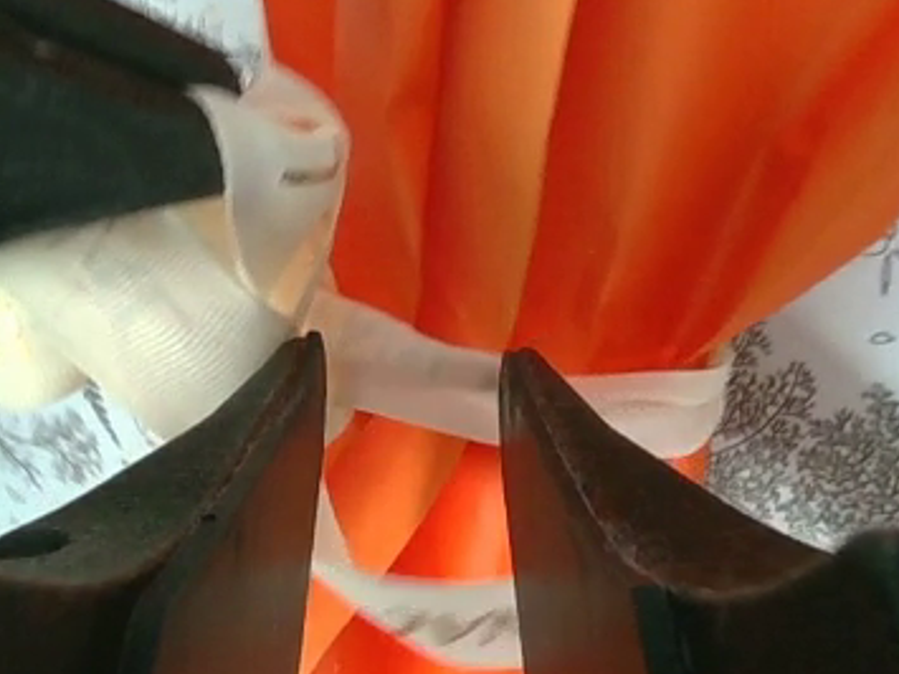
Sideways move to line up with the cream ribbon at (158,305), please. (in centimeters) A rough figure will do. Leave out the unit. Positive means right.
-3

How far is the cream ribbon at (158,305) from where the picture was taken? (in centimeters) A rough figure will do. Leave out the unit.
13

